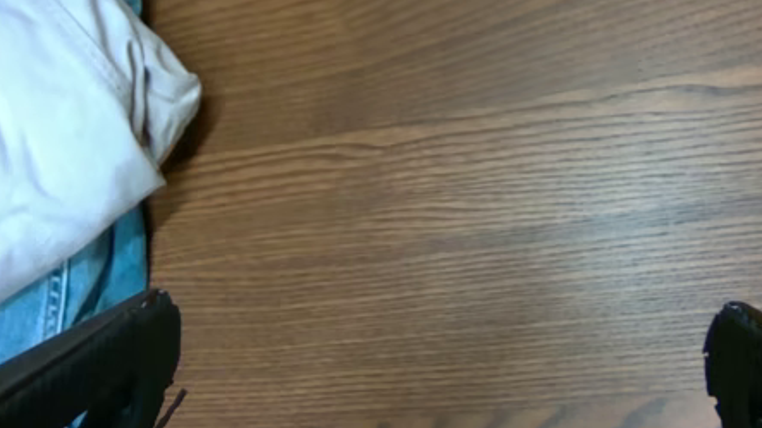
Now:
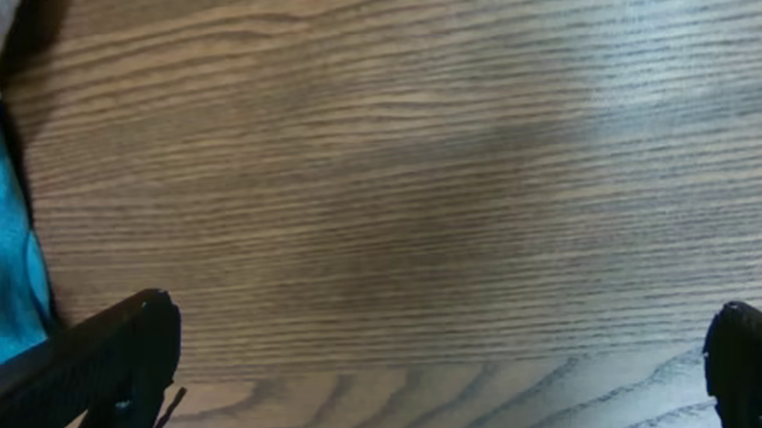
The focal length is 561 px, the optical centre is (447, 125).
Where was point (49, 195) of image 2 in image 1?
[165, 267]
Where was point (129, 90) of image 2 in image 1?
[244, 191]
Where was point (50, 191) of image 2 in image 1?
[167, 264]
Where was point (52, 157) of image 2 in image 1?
[175, 238]
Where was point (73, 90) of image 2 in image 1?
[201, 189]
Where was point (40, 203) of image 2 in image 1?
[157, 274]
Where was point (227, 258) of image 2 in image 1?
[300, 321]
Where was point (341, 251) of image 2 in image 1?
[390, 317]
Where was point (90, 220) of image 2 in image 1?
[194, 289]
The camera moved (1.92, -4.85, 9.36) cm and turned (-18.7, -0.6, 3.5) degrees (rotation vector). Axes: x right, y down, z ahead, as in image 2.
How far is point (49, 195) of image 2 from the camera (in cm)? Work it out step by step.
In image 1: (165, 267)
Lens distortion: small
With the camera's turn undone = (165, 267) rotated by (18.7, 0.6, -3.5) degrees = (185, 97)
Shift in x = 185 − 49 = 136 px
Pixels from centre = 185 − 447 = -262 px
Depth = (focal length × move right − pixels from centre × move ahead) / shift = (561 × 1.92 − (-262) × 9.36) / 136 = (1077.12 − (-2452.32)) / 136 = 3529.44 / 136 = 26.0 cm
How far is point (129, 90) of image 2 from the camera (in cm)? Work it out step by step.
In image 1: (244, 191)
Lens distortion: small
With the camera's turn undone = (244, 191) rotated by (18.7, 0.6, -3.5) degrees = (247, 18)
Shift in x = 247 − 129 = 118 px
Pixels from centre = 247 − 447 = -200 px
Depth = (focal length × move right − pixels from centre × move ahead) / shift = (561 × 1.92 − (-200) × 9.36) / 118 = (1077.12 − (-1872)) / 118 = 2949.12 / 118 = 25.0 cm
